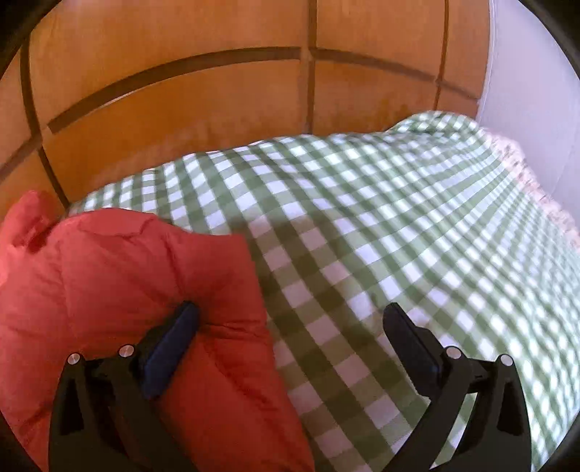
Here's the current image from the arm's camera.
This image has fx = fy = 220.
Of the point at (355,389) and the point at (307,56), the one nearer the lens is the point at (355,389).
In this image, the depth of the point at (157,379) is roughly 62 mm.
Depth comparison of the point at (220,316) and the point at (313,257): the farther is the point at (313,257).
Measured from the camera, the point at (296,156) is 254 mm away.
